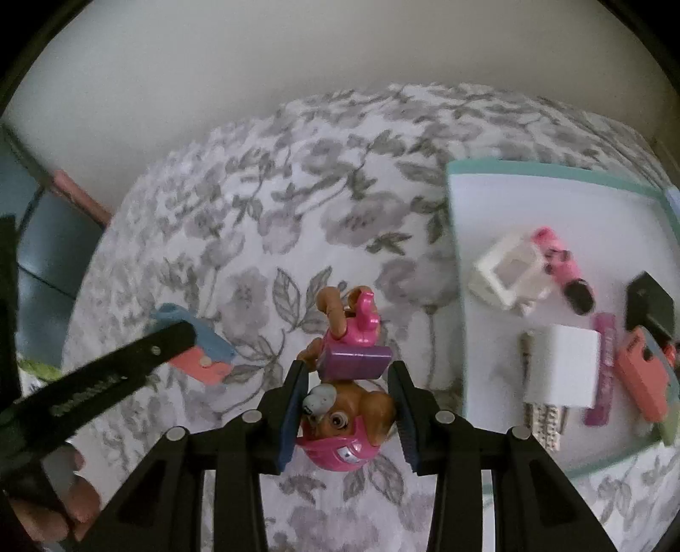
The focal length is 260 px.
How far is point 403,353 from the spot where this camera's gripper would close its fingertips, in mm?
58

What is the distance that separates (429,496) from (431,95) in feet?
1.49

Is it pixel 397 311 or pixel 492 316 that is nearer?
pixel 492 316

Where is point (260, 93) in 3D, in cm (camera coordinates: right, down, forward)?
(-17.3, -42.3, 39.4)

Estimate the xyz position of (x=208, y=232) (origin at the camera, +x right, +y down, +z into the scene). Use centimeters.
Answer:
(-17.1, -8.3, 28.9)

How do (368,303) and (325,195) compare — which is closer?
(368,303)

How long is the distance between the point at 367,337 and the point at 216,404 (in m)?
0.18

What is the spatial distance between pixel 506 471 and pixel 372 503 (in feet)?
0.41

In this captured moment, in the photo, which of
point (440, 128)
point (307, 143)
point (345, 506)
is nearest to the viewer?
point (345, 506)

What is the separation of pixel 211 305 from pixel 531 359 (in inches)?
10.74

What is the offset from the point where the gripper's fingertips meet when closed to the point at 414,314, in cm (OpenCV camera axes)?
(4.8, -2.6, 5.1)

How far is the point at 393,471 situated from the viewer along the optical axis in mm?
143

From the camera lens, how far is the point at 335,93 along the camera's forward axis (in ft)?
1.14

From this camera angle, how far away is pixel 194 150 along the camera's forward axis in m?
0.45

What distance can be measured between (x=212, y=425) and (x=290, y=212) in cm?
22.1

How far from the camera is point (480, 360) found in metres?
0.15

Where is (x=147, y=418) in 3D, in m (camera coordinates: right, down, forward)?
(-0.232, 0.141, 0.218)

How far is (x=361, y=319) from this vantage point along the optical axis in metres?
0.10

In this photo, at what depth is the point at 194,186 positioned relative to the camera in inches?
14.35

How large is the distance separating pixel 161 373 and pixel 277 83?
53.0cm

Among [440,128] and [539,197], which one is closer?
[539,197]

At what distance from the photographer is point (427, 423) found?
74mm

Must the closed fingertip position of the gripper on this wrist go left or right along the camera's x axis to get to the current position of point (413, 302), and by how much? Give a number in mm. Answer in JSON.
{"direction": "right", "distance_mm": 48}

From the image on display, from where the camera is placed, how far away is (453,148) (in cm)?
21.8

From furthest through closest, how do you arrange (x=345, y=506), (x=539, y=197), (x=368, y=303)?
(x=539, y=197) → (x=345, y=506) → (x=368, y=303)

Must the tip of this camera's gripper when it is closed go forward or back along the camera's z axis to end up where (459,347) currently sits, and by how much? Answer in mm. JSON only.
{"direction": "forward", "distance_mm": 32}

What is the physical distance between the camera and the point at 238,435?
2.57 inches
